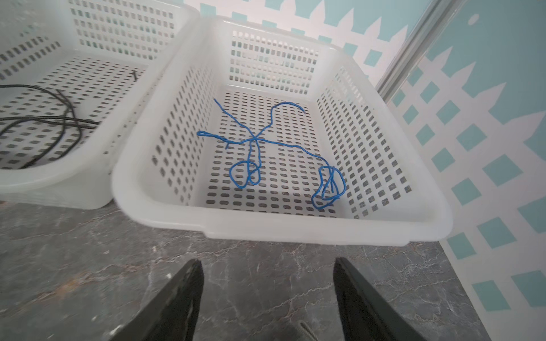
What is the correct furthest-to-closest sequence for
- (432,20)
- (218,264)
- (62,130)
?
(432,20) → (62,130) → (218,264)

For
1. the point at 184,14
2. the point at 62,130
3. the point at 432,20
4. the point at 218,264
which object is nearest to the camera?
the point at 218,264

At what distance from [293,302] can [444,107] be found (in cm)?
39.0

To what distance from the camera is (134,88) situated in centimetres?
16.6

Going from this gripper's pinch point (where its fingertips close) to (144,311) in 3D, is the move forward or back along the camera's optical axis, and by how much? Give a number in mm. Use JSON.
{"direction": "back", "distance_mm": 29}

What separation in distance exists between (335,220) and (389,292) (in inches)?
6.18

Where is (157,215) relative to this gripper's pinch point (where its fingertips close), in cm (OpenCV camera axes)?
(-6.2, -2.2, 1.6)

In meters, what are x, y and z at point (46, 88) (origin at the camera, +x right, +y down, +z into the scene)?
(-0.325, -0.102, 0.279)

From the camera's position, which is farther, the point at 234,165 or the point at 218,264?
the point at 234,165

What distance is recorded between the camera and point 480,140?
28.0cm

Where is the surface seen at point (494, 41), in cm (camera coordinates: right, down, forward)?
(33.1, -16.6, 27.9)

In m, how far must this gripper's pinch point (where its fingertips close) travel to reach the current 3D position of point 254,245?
0.13

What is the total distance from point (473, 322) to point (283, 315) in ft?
0.72

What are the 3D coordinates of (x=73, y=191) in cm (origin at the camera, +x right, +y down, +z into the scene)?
(-15.5, 2.2, 15.2)

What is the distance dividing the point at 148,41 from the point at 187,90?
0.22 m

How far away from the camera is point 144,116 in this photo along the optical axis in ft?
0.49

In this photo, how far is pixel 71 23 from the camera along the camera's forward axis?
1.053ft

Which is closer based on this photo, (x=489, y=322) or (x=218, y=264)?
(x=218, y=264)

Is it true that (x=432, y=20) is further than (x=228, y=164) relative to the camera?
Yes

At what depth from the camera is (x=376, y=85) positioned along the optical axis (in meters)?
0.47

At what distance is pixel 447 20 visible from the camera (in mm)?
347

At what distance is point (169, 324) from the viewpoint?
0.07 metres

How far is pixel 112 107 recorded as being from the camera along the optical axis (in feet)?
0.93

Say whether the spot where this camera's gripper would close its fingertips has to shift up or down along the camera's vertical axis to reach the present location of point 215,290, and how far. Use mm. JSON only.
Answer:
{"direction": "down", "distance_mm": 64}

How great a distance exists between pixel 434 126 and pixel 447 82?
0.07m

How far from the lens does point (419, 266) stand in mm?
242

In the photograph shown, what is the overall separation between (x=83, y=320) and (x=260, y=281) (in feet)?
0.48
